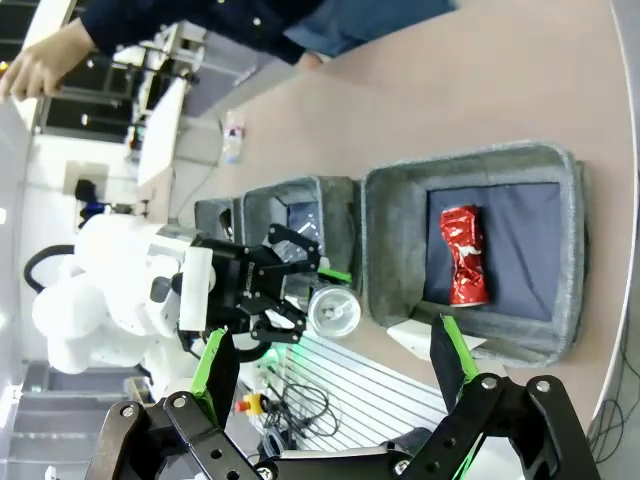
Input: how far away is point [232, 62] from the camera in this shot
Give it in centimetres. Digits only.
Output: 331.8
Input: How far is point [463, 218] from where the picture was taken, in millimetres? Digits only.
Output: 432
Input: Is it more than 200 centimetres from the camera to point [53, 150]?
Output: yes
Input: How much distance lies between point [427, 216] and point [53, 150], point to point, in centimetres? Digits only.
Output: 570.6
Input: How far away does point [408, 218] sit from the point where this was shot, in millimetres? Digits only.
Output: 525
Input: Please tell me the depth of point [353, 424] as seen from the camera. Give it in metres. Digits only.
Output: 0.826
